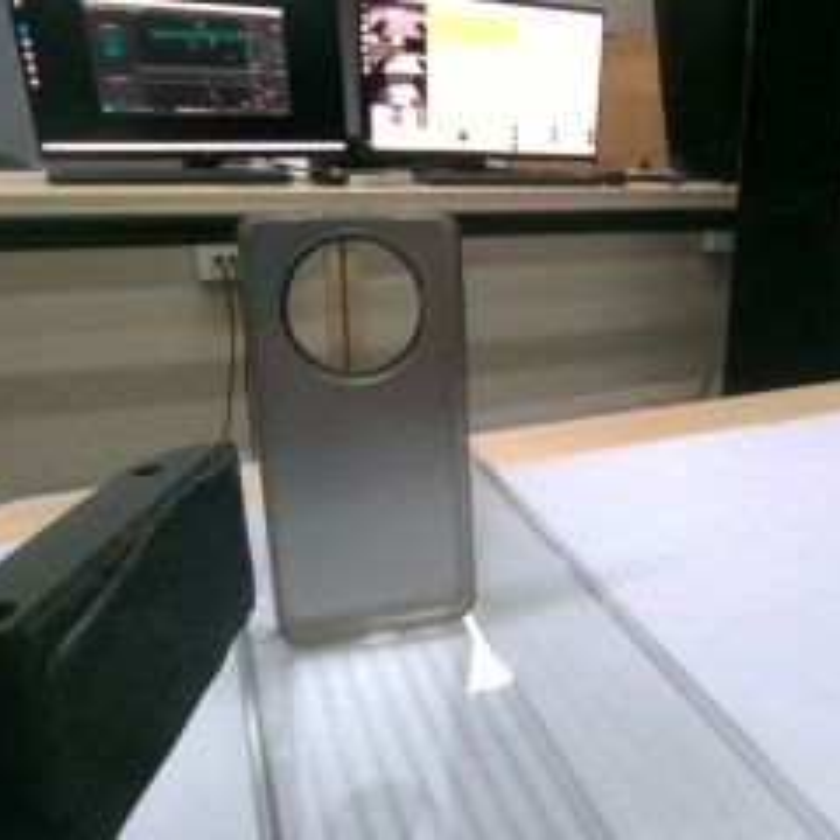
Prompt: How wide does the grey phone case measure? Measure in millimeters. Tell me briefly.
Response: Around 77mm, I'd say.

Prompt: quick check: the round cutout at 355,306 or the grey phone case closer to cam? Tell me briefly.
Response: It's the grey phone case.

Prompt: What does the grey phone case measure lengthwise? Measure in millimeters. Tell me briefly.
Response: Approximately 164mm.

